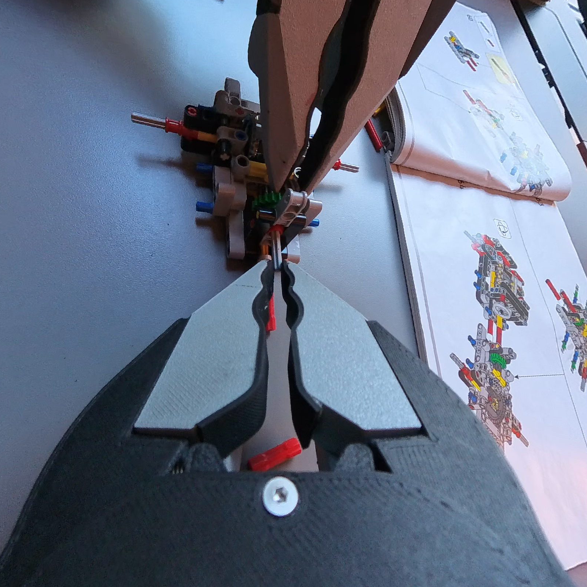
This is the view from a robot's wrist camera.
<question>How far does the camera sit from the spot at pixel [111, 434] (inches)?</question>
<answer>2.4in</answer>
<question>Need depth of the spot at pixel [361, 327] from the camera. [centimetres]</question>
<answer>9.5cm</answer>
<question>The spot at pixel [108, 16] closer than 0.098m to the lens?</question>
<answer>no</answer>
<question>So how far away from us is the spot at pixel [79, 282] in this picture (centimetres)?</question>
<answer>12.8cm</answer>
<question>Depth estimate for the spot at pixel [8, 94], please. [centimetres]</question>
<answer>13.9cm</answer>
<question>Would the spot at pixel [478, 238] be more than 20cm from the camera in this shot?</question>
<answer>yes</answer>
